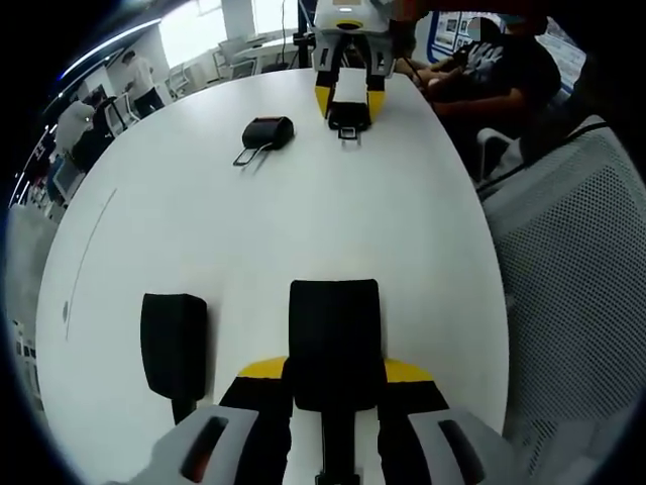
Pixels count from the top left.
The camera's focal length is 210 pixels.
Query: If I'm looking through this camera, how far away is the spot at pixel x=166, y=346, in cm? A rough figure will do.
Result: 10
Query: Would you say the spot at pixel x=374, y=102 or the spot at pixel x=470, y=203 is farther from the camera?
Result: spot at pixel x=374, y=102
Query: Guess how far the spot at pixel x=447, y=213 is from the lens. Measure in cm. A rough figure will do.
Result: 17
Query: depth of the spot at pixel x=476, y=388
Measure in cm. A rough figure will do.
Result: 11
